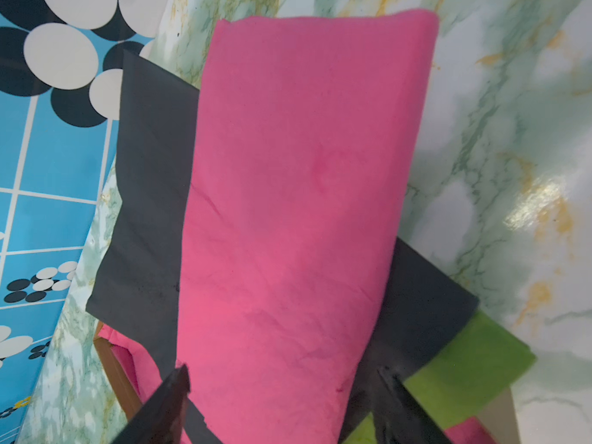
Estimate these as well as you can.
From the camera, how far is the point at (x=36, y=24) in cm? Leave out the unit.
22.0

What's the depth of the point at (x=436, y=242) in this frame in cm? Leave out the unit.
15.1

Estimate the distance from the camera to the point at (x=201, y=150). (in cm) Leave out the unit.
13.7

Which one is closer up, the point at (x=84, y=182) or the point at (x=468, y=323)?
point at (x=468, y=323)

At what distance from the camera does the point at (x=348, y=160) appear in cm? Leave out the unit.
9.7

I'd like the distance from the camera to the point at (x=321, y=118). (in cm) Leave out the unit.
10.0

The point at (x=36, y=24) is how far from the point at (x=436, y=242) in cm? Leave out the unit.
33.3

